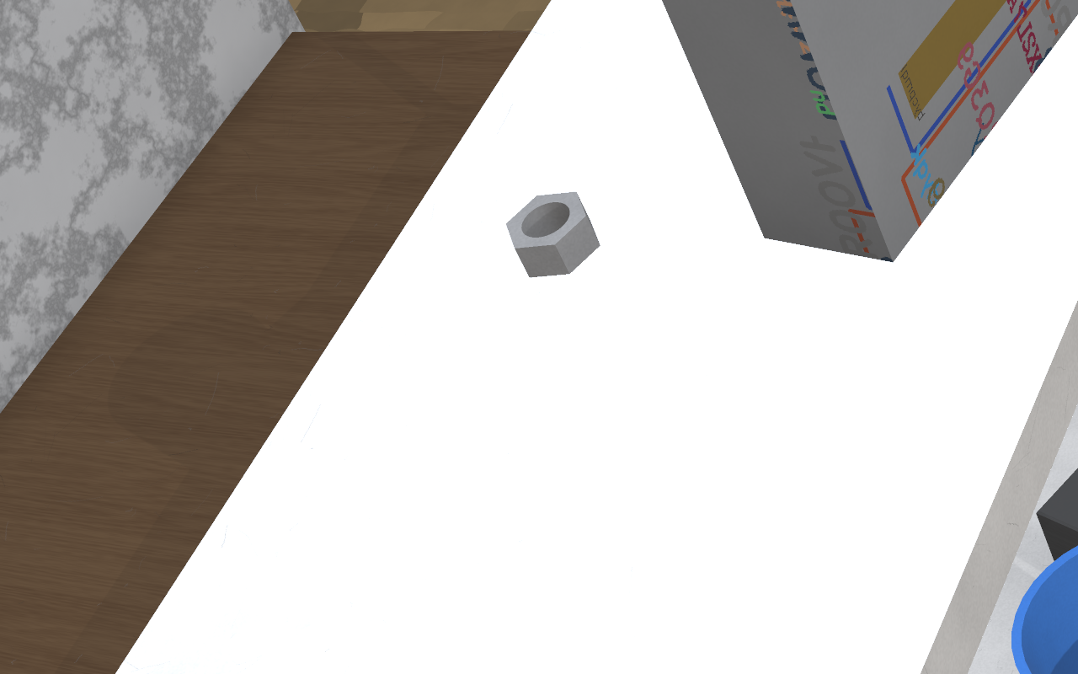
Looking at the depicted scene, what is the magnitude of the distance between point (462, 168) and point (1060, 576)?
22.8 centimetres

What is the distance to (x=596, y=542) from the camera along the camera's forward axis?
22.33 inches

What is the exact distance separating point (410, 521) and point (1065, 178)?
0.169 meters

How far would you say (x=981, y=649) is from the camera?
0.870 meters

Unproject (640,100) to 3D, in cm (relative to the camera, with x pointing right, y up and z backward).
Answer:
(2.6, 6.2, -68.2)

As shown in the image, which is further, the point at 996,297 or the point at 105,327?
the point at 105,327

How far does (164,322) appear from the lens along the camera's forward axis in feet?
5.657

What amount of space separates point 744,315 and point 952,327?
52mm

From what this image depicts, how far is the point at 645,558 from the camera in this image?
1.830 ft

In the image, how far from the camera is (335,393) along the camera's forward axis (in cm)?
64.0

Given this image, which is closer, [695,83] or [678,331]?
[678,331]

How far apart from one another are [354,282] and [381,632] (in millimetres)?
1111

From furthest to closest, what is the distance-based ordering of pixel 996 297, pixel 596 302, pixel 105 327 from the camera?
pixel 105 327 → pixel 596 302 → pixel 996 297

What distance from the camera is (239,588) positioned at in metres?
0.601

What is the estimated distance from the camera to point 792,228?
2.002 ft

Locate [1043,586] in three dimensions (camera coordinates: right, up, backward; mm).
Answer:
(150, -74, -775)

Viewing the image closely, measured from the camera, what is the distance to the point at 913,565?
0.527 metres

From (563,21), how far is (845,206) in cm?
15.7

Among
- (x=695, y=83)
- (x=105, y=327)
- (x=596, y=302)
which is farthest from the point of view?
(x=105, y=327)

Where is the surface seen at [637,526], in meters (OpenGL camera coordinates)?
(0.021, -0.041, -0.566)

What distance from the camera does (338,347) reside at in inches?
25.74

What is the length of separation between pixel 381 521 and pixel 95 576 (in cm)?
99.0
